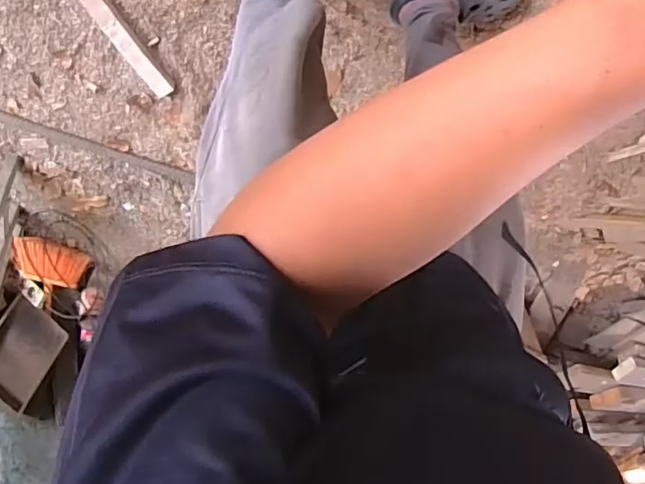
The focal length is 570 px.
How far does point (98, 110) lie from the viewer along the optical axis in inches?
52.45

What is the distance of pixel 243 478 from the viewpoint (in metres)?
0.186

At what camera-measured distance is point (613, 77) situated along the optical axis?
0.188m

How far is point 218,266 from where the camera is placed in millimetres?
231

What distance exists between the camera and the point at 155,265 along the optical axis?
24.8cm

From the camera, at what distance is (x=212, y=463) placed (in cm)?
18.6

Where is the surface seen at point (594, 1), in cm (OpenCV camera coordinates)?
(10.4, -9.5, 19.1)

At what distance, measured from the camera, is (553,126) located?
0.670 feet

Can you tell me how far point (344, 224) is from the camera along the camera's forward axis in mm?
227

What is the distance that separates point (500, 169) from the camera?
8.58 inches
